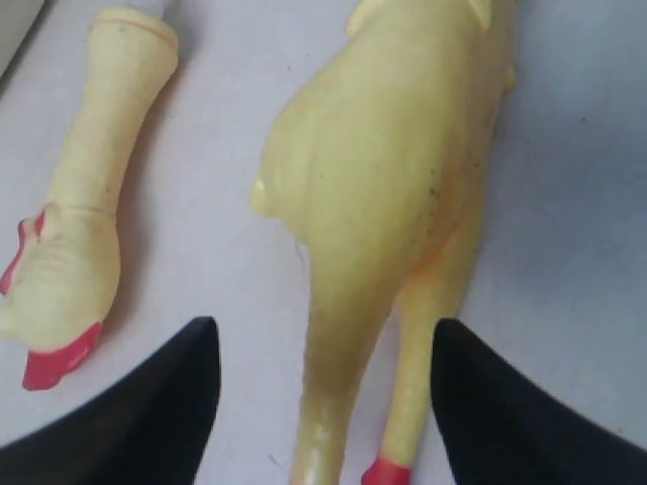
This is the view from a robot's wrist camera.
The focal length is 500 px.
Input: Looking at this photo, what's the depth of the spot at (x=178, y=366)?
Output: About 90 mm
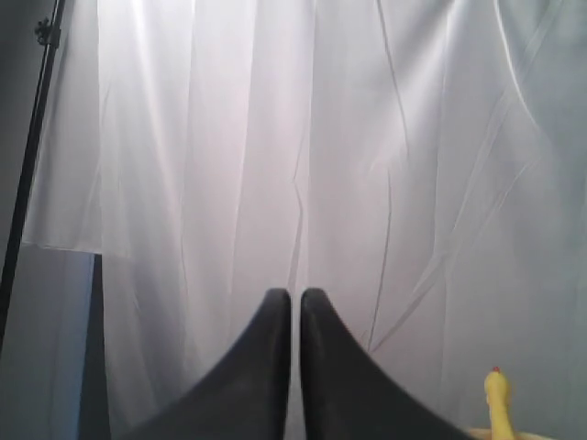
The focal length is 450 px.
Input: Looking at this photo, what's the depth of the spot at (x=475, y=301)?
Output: About 861 mm
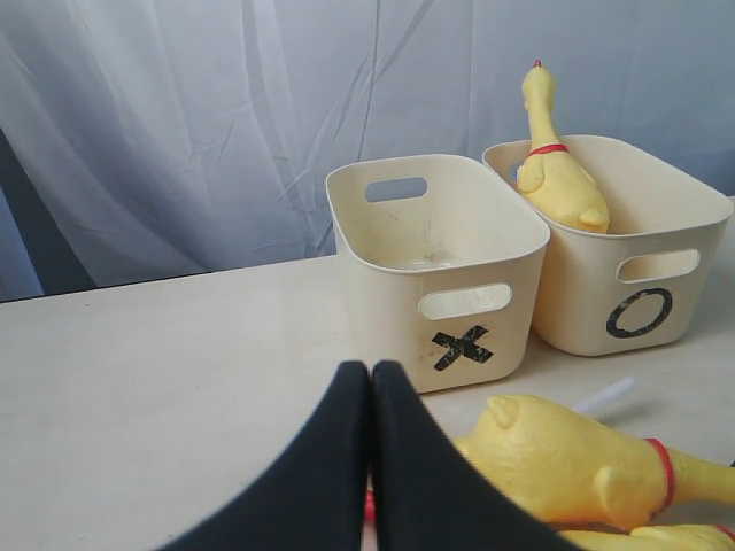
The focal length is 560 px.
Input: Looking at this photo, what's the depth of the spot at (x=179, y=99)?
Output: About 779 mm
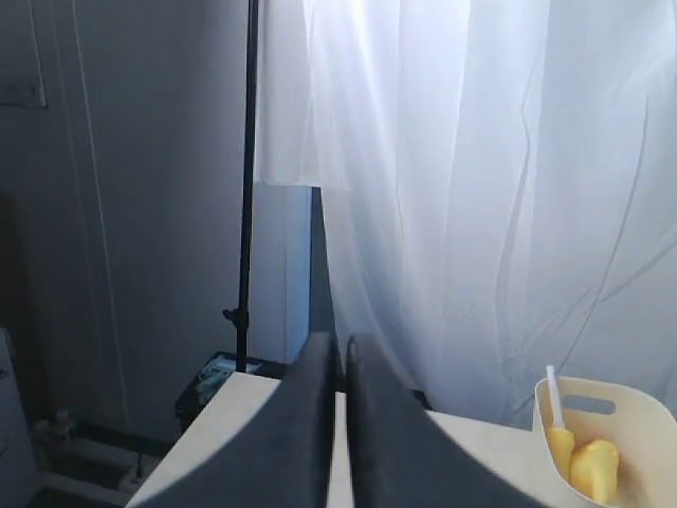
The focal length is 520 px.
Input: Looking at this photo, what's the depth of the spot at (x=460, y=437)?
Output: About 872 mm
